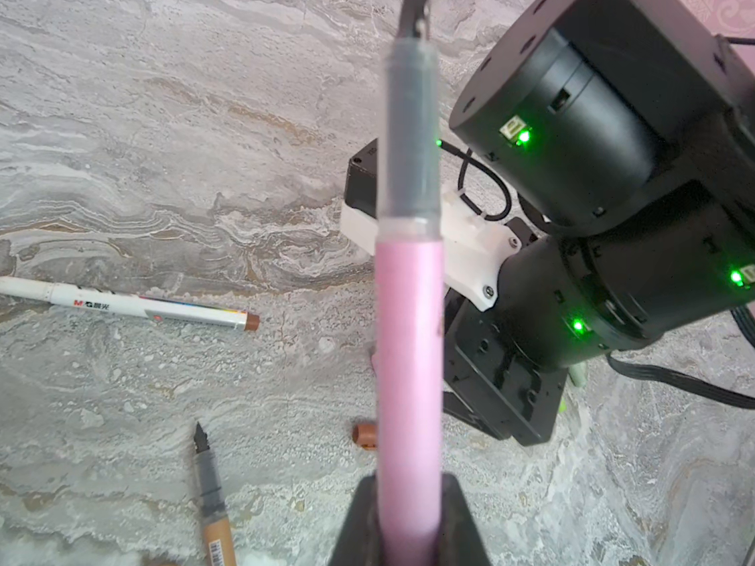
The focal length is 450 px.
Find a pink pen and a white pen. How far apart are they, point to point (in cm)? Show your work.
Pink pen: pixel (410, 245), depth: about 7.3 cm
White pen: pixel (65, 295), depth: about 22.7 cm
Gap in the image plane: about 17.6 cm
Depth gap = 22.7 - 7.3 = 15.4 cm
Distance = sqrt(gap in the image plane^2 + depth gap^2) = sqrt(17.6^2 + 15.4^2) = 23.4 cm
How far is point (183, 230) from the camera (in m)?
0.276
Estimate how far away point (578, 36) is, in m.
0.125
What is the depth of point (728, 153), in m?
0.126
